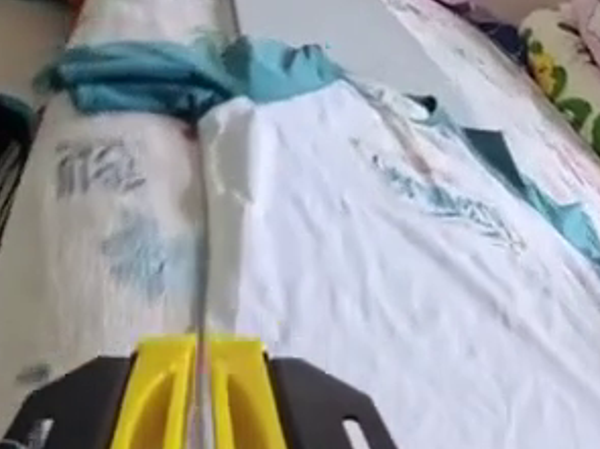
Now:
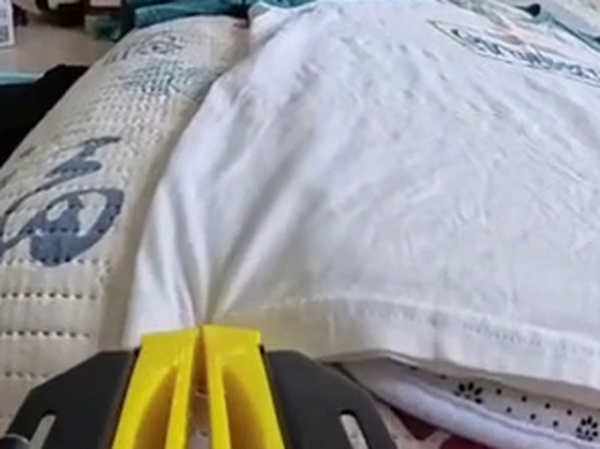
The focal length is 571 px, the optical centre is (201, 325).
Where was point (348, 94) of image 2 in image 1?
[319, 306]
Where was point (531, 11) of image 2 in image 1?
[428, 105]
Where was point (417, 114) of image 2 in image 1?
[373, 334]
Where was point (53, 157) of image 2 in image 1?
hidden
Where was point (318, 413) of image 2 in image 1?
on the gripper
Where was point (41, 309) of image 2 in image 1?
out of view
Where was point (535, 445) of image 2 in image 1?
out of view
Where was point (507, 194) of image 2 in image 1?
[441, 441]
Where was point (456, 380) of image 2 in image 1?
out of view
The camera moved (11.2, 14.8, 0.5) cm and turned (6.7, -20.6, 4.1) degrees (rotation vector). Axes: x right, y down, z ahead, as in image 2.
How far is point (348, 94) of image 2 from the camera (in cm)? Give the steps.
Same point in image 1: (319, 306)
Lens distortion: too large to triangulate
Depth by eye ~ 30.2 cm
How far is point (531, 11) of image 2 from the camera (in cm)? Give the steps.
Same point in image 1: (428, 105)
Lens distortion: too large to triangulate
Depth by eye ~ 60.4 cm
